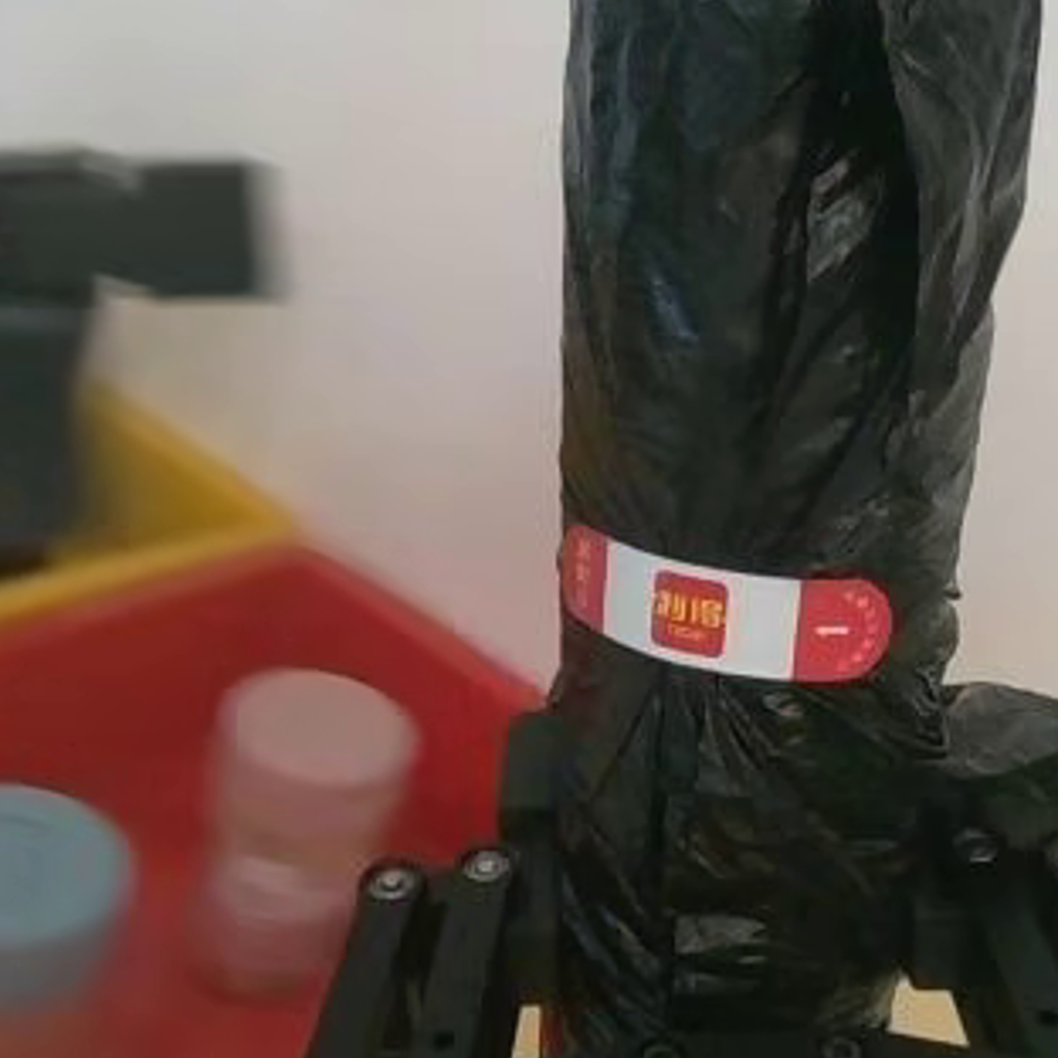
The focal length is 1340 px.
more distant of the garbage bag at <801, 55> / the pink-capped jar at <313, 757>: The pink-capped jar.
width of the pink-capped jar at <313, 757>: 4.3 cm.
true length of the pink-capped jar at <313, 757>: 8.4 cm.
